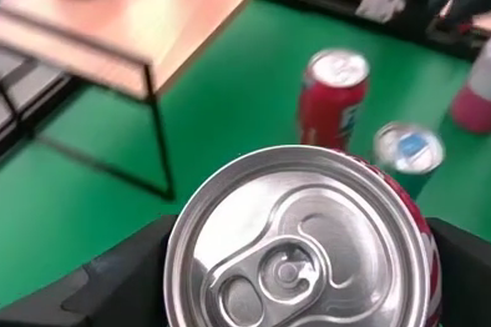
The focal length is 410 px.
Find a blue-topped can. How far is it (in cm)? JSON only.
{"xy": [408, 147], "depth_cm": 31.7}
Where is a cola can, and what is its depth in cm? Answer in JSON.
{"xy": [337, 73], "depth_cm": 38.4}
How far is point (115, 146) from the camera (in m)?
0.467
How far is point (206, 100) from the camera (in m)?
0.524
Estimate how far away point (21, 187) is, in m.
0.423
